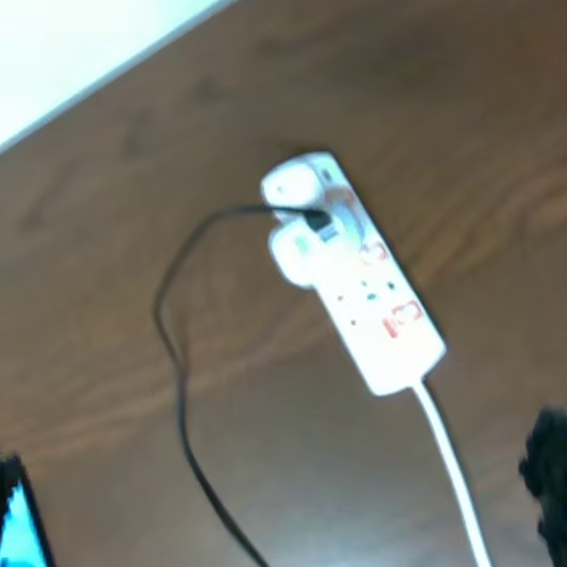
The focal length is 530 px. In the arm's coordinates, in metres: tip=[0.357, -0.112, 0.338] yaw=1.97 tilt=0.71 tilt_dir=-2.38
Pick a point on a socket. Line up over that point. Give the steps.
Socket: at (355, 277)
Going straight down, the gripper lands at: (373, 416)
Gap right in the picture: about -0.007 m
Gap up in the picture: about 0.108 m
Picture right, in the arm's axes = (cos(yaw), sin(yaw)) = (cos(1.97), sin(1.97)) = (-0.389, 0.921)
Picture up, in the arm's axes = (-sin(yaw), cos(yaw)) = (-0.921, -0.389)
Move = gap right * picture right + gap up * picture up = -0.007 * (-0.389, 0.921) + 0.108 * (-0.921, -0.389) = (-0.097, -0.048) m
New position = tip + move = (0.357, -0.112) + (-0.097, -0.048) = (0.260, -0.160) m
Distance to move = sqrt((-0.097)^2 + (-0.048)^2) = 0.108 m
Lined up already (within 0.02 m)? 0.108 >= 0.02, so no
